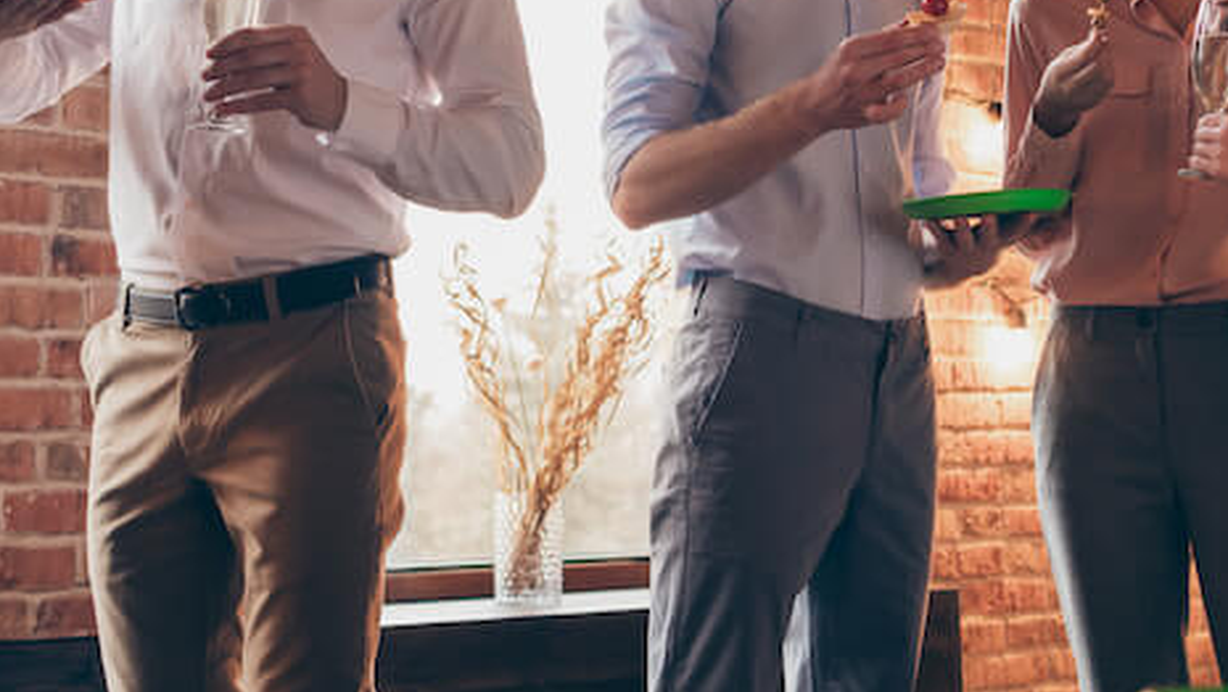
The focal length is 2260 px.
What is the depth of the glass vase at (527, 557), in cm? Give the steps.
Edges: (528, 496), (527, 609)
Real size ~ 20.8 cm
Apparent size = sqrt((528 - 527)**2 + (609 - 496)**2) = 113 px
Distance from the camera = focal length * real size / apparent size = 2260 * 20.8 / 113 = 416.0 cm
